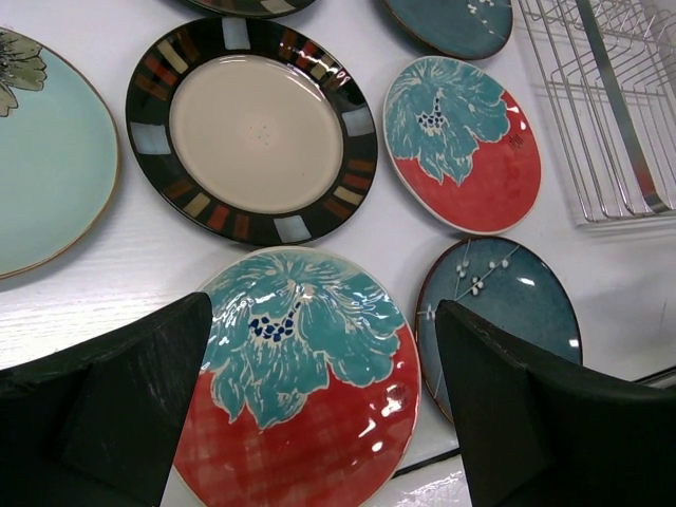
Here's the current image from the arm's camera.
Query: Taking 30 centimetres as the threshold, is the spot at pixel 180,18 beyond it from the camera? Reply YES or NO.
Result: YES
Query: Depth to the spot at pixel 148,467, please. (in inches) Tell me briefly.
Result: In this image, the depth of the spot at pixel 148,467 is roughly 4.0 inches.
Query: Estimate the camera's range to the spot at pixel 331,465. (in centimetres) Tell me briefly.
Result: The spot at pixel 331,465 has a depth from the camera of 32.7 centimetres.
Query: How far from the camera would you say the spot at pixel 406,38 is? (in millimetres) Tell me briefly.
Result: The spot at pixel 406,38 appears at a camera distance of 491 millimetres.
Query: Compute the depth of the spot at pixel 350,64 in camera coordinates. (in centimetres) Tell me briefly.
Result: The distance from the camera to the spot at pixel 350,64 is 44.8 centimetres.
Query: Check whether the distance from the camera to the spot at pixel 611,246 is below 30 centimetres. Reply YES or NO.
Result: NO
